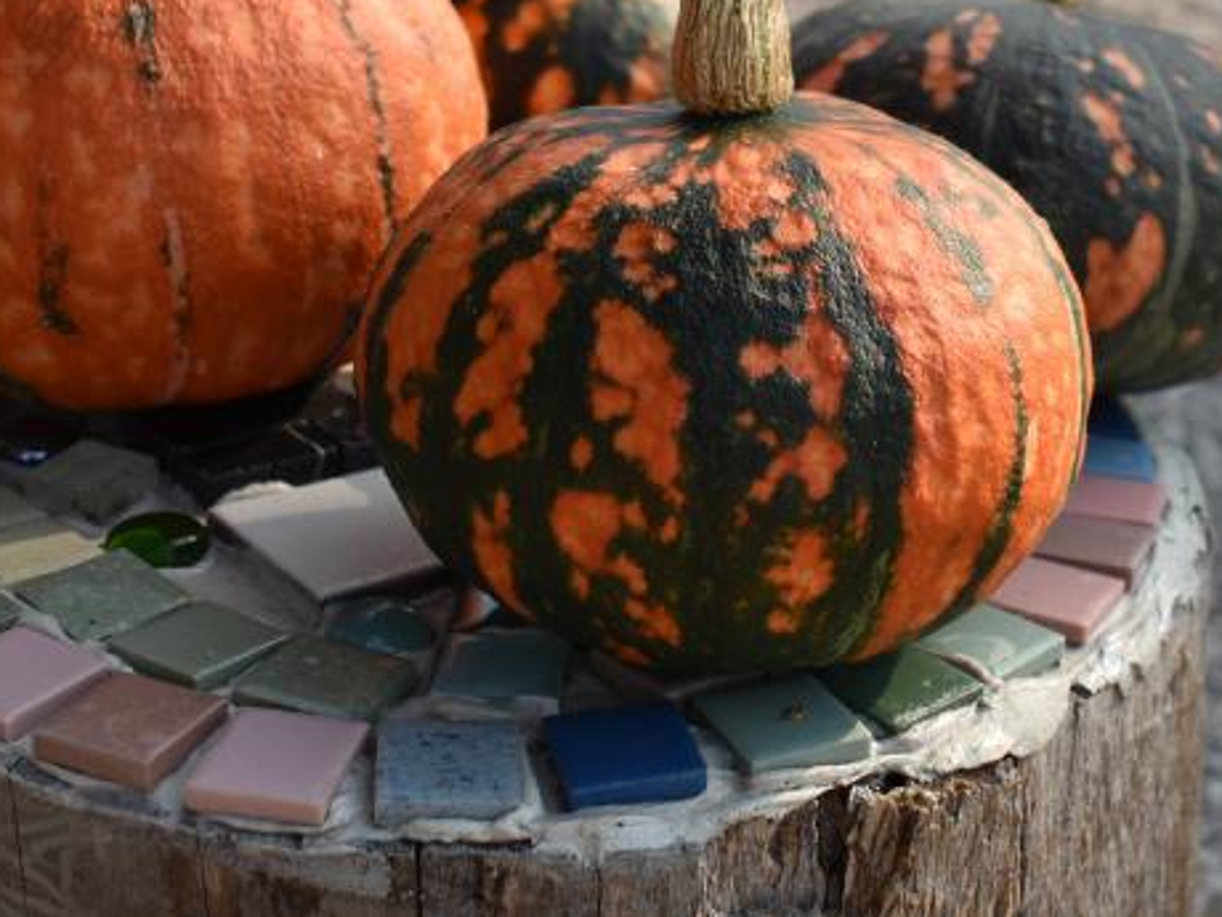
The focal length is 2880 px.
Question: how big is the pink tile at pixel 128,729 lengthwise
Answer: Around 45 mm.

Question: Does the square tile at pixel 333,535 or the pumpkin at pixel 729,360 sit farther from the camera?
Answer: The square tile.

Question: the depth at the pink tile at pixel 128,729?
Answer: Around 667 mm.

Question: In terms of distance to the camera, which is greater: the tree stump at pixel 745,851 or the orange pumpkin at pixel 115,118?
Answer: The orange pumpkin.

